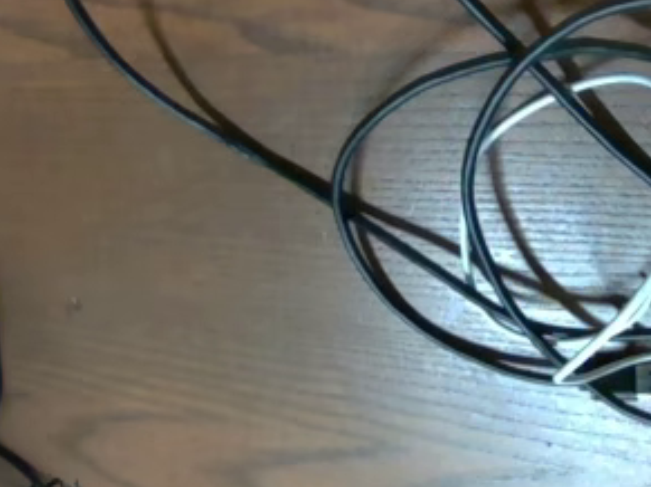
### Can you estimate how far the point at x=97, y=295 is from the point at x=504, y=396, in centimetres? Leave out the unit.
21.0

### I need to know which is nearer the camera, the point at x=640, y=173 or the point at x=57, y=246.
point at x=640, y=173

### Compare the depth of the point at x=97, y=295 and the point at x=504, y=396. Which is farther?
point at x=97, y=295

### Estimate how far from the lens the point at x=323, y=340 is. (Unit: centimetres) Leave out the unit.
33.1

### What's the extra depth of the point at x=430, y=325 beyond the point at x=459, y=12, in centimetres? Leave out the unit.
5.7

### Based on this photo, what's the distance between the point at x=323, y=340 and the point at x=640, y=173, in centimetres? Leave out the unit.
15.9

